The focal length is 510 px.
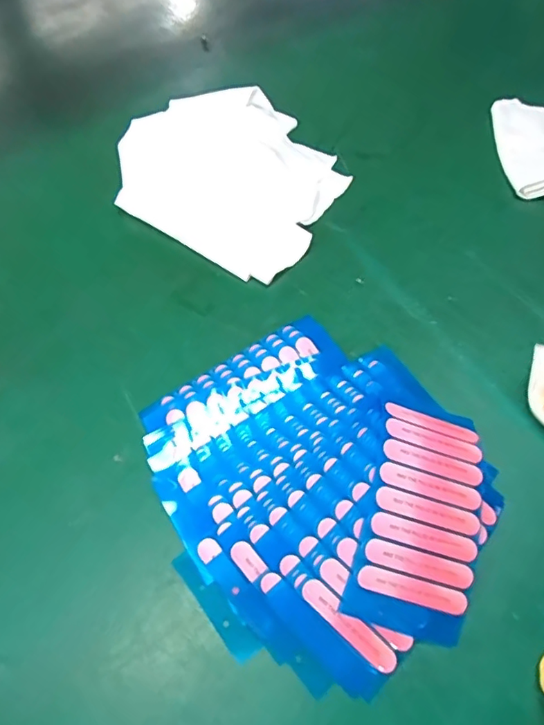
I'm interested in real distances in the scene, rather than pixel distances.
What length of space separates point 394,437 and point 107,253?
0.224 metres

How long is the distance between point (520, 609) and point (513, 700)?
1.48 inches

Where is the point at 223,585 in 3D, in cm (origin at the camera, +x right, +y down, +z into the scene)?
(-2.3, 10.6, 24.2)

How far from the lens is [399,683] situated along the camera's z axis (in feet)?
0.738

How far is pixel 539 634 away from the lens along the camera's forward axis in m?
0.233

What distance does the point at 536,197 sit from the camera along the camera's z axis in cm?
35.5

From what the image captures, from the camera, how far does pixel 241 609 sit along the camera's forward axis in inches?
9.39

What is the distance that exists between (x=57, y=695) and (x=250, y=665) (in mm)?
89

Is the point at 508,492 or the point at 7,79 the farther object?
the point at 7,79

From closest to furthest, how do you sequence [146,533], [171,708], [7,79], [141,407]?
1. [171,708]
2. [146,533]
3. [141,407]
4. [7,79]

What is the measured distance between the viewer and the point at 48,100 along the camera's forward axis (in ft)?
1.405

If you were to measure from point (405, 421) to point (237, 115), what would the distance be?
0.902 feet

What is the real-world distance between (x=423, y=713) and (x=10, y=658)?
18.9 centimetres

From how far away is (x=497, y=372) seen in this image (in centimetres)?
29.3

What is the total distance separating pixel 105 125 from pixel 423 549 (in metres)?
0.384

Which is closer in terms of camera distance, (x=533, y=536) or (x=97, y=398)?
(x=533, y=536)

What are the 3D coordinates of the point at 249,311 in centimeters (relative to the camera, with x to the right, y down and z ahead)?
(-1.4, -3.2, 32.3)

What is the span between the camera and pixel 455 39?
483mm

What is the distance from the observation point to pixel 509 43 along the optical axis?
457mm

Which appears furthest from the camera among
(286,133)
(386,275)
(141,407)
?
(286,133)

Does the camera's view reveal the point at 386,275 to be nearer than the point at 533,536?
No

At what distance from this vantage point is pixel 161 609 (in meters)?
0.248

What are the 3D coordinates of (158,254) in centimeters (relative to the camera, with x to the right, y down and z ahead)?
(-7.6, -7.2, 34.5)
